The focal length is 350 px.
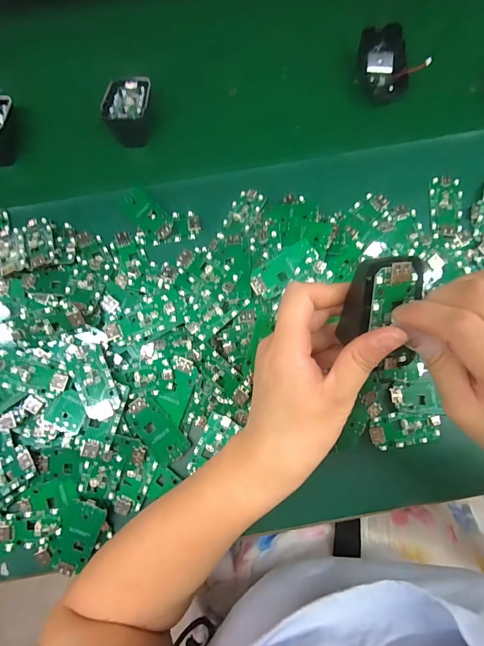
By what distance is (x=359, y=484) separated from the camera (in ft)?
1.038

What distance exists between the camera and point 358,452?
0.317 m

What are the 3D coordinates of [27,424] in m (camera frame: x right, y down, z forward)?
(-0.185, 0.087, 0.305)

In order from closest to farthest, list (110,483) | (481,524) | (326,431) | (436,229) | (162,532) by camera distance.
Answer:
(326,431) → (162,532) → (110,483) → (436,229) → (481,524)

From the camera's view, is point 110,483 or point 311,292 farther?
point 110,483

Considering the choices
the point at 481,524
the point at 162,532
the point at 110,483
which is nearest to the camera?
the point at 162,532

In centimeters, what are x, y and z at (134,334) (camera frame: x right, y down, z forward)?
(-9.7, 1.0, 32.0)

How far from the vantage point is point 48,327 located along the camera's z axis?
12.06 inches

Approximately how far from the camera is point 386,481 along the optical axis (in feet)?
1.042

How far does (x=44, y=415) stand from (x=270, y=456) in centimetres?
21.2

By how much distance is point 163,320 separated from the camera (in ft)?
1.058

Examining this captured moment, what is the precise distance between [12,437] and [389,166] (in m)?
0.445

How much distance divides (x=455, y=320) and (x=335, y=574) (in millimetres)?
178

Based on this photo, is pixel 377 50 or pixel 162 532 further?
pixel 377 50

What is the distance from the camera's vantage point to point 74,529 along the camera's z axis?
0.304 m

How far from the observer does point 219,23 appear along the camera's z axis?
17.98 inches

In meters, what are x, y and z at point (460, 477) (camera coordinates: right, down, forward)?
(0.192, 0.135, 0.311)

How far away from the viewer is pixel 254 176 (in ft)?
1.248

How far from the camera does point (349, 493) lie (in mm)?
315

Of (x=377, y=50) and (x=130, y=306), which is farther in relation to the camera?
(x=377, y=50)

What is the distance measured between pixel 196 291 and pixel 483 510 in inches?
17.24

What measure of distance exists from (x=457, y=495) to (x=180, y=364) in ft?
0.887

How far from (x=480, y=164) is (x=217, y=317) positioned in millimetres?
313
